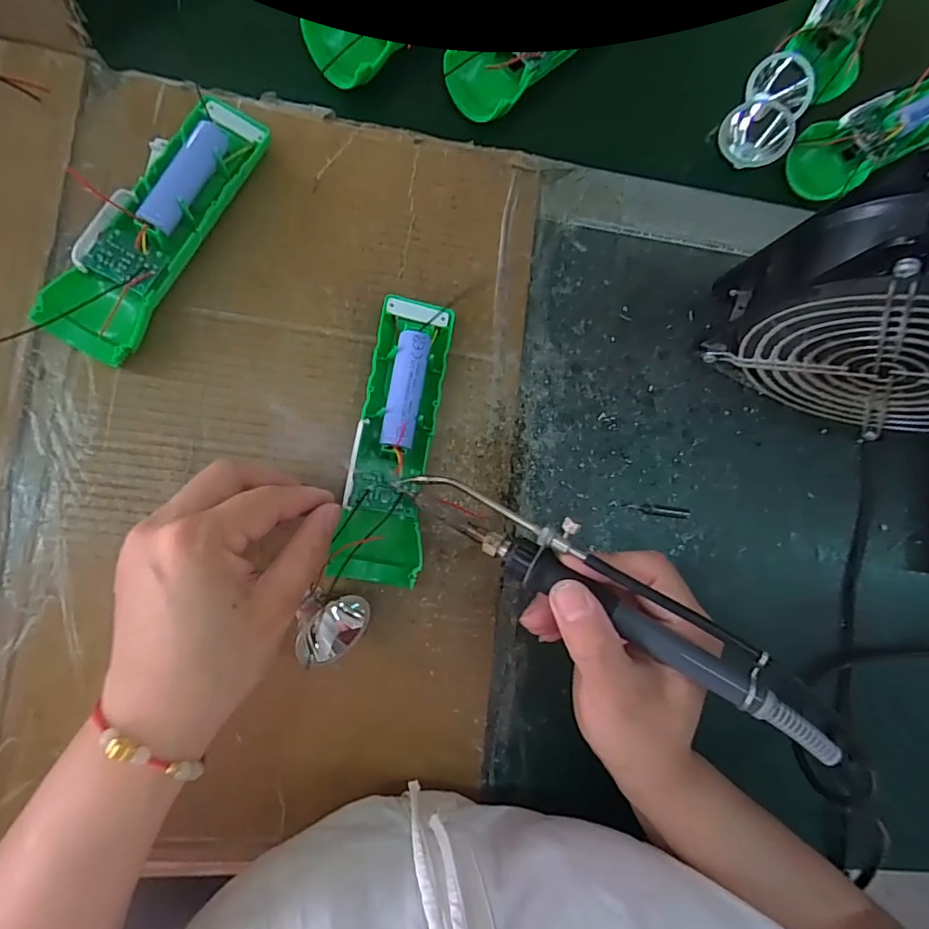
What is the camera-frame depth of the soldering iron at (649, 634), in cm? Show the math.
Opposite edges: (405, 479), (843, 753)
Real size across the view ≈ 22.8 cm
Apparent size = √((843 − 405)² + (753 − 479)²) = 517 px
Focal length ≈ 520 px
Distance = focal length × real size / apparent size = 520 × 22.8 / 517 = 22.9 cm
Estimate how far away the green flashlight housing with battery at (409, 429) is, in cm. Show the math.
Opposite edges: (429, 303), (371, 582)
Real size across the view ≈ 15.7 cm
Apparent size = √((429 − 371)² + (582 − 303)²) = 285 px
Distance = focal length × real size / apparent size = 520 × 15.7 / 285 = 28.6 cm
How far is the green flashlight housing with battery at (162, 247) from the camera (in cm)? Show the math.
Opposite edges: (232, 105), (73, 348)
Real size across the view ≈ 15.5 cm
Apparent size = √((232 − 73)² + (348 − 105)²) = 290 px
Distance = focal length × real size / apparent size = 520 × 15.5 / 290 = 27.8 cm
